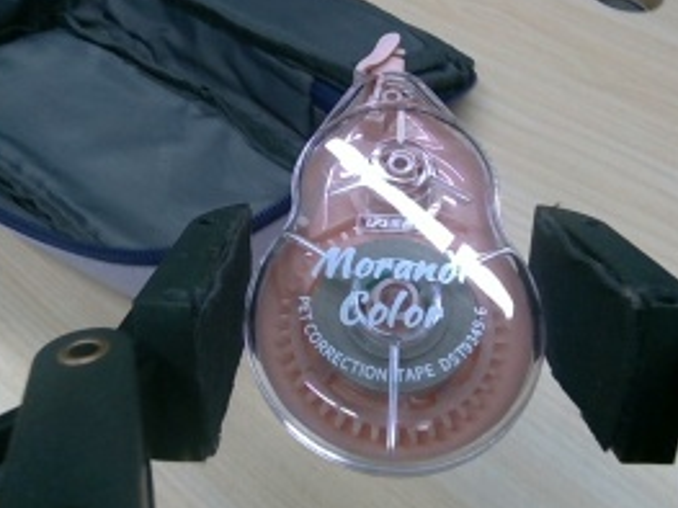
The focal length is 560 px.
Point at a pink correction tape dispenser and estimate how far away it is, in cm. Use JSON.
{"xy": [398, 344], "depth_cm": 7.9}
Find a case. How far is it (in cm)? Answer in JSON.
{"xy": [104, 104], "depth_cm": 28.0}
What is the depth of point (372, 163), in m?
0.092
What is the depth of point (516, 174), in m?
0.266
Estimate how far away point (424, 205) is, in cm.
8.9
